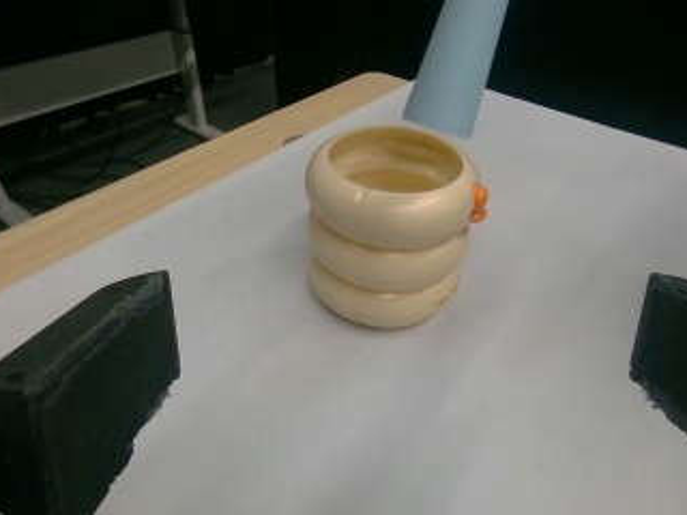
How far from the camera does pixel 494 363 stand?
0.283 m

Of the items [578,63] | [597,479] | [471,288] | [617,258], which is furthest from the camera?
[578,63]

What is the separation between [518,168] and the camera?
1.533 ft

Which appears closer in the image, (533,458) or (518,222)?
(533,458)

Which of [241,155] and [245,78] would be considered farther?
[245,78]

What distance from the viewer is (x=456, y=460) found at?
9.34 inches

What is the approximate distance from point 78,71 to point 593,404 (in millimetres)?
1708

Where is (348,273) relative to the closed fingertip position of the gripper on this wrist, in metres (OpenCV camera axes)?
(-0.011, 0.002, 0.160)

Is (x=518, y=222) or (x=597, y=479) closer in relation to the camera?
(x=597, y=479)

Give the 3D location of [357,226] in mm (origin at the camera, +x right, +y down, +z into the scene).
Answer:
(8, -17, 248)

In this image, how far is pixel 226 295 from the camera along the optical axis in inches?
12.64

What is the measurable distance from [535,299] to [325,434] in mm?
179

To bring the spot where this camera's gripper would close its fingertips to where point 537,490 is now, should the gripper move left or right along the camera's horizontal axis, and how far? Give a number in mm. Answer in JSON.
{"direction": "right", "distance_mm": 82}

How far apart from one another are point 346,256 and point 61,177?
168.4 centimetres

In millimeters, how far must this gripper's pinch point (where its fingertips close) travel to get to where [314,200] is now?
156

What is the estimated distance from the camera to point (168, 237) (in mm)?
364

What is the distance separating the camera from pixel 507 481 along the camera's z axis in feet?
0.752

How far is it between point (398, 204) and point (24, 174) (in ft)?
5.886

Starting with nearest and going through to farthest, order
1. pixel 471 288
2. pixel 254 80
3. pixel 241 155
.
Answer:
pixel 471 288, pixel 241 155, pixel 254 80

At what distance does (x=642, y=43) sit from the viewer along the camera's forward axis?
1.867 feet

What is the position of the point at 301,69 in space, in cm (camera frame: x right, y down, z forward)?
(-13.6, -61.3, 152.4)

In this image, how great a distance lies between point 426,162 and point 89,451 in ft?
0.866

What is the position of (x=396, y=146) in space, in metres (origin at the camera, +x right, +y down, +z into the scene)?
(0.034, -0.072, 0.303)

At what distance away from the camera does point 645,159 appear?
1.626 feet

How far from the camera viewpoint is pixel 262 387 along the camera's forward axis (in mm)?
267

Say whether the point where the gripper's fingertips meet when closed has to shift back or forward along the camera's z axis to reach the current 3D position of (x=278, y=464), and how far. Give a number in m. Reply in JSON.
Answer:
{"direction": "forward", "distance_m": 0.120}

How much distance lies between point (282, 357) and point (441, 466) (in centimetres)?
11.0
